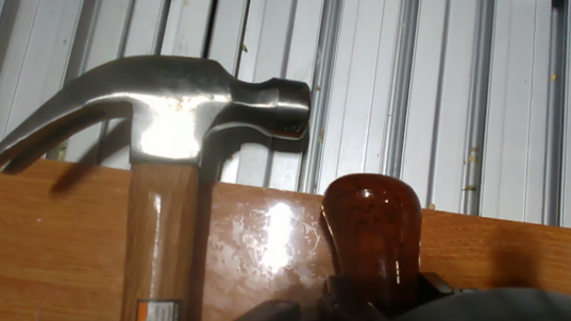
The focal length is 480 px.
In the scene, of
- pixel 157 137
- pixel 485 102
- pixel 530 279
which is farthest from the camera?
pixel 485 102

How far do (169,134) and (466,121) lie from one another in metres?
0.166

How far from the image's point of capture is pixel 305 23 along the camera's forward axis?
0.285 metres

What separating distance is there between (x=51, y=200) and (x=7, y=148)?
0.233ft

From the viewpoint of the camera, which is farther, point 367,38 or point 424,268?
point 367,38

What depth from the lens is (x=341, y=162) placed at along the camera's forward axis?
0.878 feet

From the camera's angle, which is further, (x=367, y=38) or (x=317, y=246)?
(x=367, y=38)

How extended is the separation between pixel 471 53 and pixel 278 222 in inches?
5.91

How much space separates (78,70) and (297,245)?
0.518 ft

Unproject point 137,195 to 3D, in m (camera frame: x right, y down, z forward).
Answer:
(-0.063, 0.015, 0.207)

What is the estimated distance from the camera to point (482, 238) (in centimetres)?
25.5

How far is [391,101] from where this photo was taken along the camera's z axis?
0.904 feet

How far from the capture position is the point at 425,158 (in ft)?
0.879

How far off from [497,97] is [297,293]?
6.28 inches

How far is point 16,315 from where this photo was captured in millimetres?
245

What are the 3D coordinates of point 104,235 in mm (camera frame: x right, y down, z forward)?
(-94, 39, 254)

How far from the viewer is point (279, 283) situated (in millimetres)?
250

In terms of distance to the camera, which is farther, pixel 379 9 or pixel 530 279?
pixel 379 9

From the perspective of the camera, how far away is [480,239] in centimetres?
25.5

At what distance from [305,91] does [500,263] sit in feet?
0.457

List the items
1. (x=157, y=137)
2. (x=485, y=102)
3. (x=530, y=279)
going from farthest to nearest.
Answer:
(x=485, y=102) > (x=530, y=279) > (x=157, y=137)

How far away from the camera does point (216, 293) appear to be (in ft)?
0.815

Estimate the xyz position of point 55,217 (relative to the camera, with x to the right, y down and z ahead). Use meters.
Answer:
(-0.120, 0.030, 0.256)
